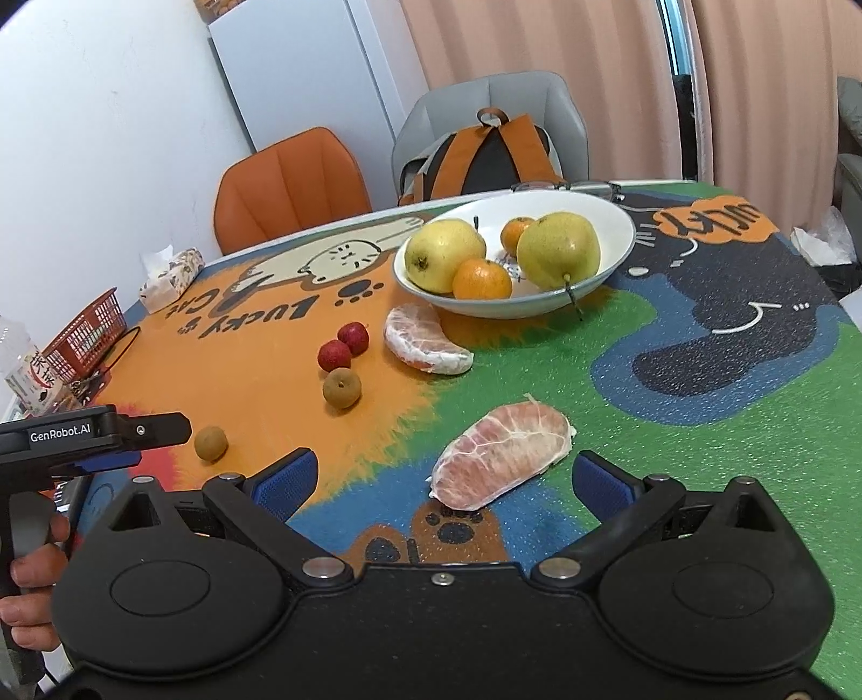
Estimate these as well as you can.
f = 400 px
Should the white bowl at (614, 227) be slid right or left to be centred horizontally, assuming the camera doesn't move?
A. right B. left

B. left

Would a robot that picked up the red basket at (106, 317) and carried it to the peeled pomelo segment at (510, 446) need to move it farther from the camera or closer to the camera?
A. farther B. closer

B. closer

In terms of the image's left and right, which way does the red basket at (106, 317) go to reach the yellow pear at (435, 253)?
A. right B. left

A. right

For the peeled pomelo segment at (510, 446), the stationary target, which direction must the red basket at (106, 317) be moved horizontally in the image?
A. right B. left

A. right

In the image, is the yellow pear at (435, 253) down or up with respect to the peeled pomelo segment at (510, 446)?
A. up B. down

A. up

